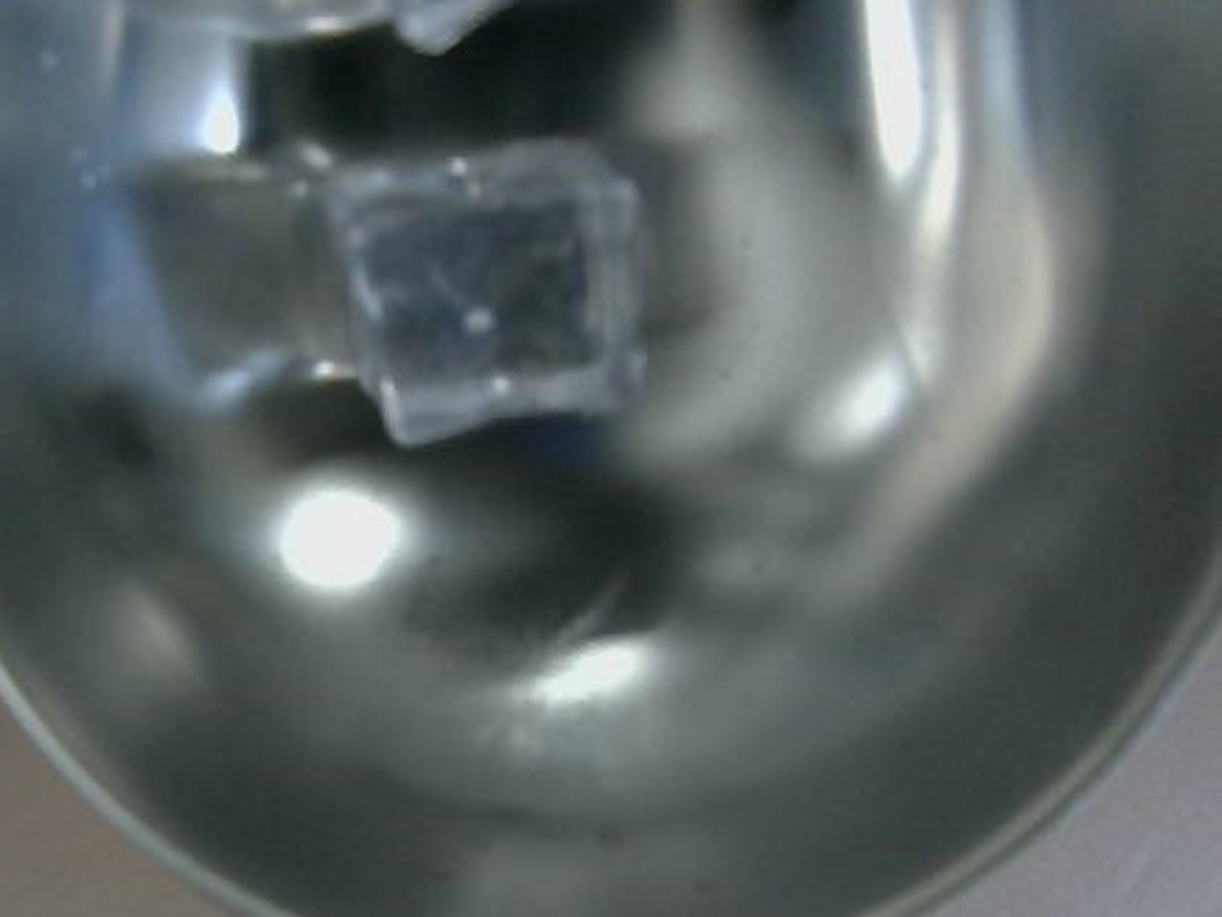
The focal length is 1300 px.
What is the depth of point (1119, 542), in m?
0.098
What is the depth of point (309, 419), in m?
0.111
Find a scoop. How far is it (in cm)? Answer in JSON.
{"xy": [575, 716], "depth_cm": 10.8}
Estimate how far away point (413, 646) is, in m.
0.109
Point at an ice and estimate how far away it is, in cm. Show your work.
Pixel: (494, 262)
Endpoints: (352, 313), (637, 263)
Size in pixels = √((637 - 352)² + (313 - 263)²) = 289 px
Actual size ≈ 2.5 cm
Distance from the camera = focal length × actual size / size in pixels = 1300 × 2.5 / 289 = 11.2 cm
